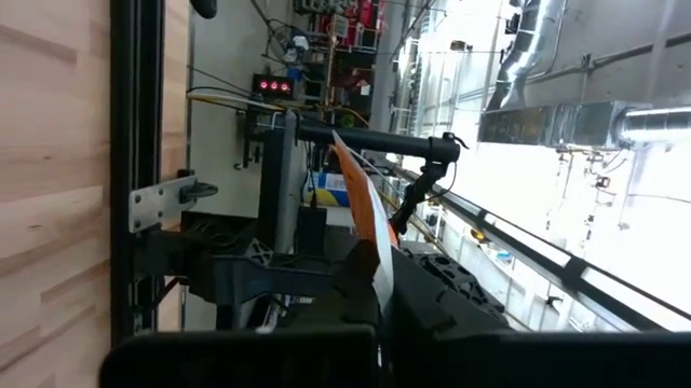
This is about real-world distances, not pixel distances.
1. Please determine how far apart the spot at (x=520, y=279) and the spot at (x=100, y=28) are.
3.75 m
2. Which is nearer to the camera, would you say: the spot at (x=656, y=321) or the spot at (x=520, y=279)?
the spot at (x=656, y=321)
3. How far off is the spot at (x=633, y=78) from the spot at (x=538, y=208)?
1.13 m
